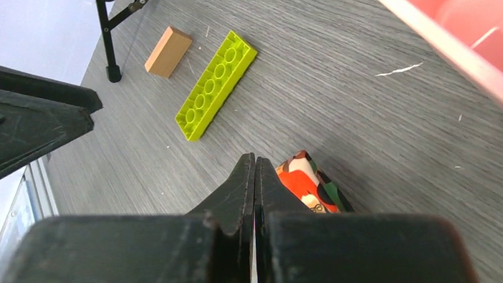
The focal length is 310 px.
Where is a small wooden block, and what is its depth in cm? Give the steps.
Pixel: (167, 54)
Opposite edges: (154, 74), (182, 31)
Size in pixels = sqrt((182 - 154)**2 + (74 - 31)**2) = 51 px
True size ~ 5.2 cm
Distance = focal length * true size / size in pixels = 310 * 5.2 / 51 = 31.6 cm
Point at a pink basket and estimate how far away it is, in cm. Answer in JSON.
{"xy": [479, 1], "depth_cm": 15.6}
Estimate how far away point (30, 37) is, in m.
0.483
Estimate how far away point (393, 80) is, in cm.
17.9
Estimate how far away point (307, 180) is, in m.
0.169
